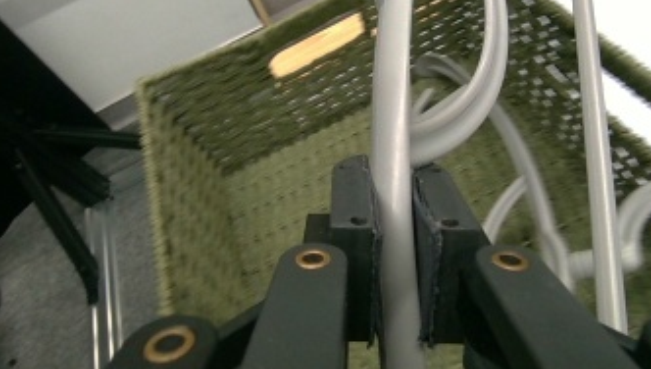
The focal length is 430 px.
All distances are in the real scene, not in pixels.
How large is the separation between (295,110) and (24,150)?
0.998m

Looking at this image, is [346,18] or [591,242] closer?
[591,242]

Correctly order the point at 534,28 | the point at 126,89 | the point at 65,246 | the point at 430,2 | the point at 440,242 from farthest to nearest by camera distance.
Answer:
the point at 126,89 > the point at 65,246 > the point at 430,2 > the point at 534,28 > the point at 440,242

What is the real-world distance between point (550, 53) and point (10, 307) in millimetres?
1366

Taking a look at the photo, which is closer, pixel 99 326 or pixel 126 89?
pixel 99 326

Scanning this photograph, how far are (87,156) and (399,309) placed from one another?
1421 mm

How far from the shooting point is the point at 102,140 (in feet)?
3.905

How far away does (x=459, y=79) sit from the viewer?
1.147ft

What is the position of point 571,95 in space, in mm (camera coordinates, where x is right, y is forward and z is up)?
(155, 258, 56)

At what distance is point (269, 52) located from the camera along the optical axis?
31.8 centimetres

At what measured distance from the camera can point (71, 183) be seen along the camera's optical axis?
1188mm

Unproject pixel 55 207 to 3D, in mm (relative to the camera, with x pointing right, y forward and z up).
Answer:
(-684, 1109, -56)

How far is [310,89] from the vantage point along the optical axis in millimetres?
357

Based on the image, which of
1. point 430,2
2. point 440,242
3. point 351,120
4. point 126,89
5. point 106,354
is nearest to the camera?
point 440,242

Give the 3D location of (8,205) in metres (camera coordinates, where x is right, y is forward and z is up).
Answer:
(-0.830, 1.150, -0.053)

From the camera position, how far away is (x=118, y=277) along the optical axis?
3.625 feet

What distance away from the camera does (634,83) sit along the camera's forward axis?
0.198m

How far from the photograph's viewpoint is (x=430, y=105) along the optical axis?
1.179 feet

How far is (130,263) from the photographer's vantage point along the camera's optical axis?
1.120 meters

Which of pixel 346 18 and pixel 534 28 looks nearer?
pixel 534 28

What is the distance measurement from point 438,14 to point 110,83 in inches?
49.97

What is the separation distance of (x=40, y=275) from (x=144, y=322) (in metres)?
0.382

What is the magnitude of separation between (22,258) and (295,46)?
124.4 cm
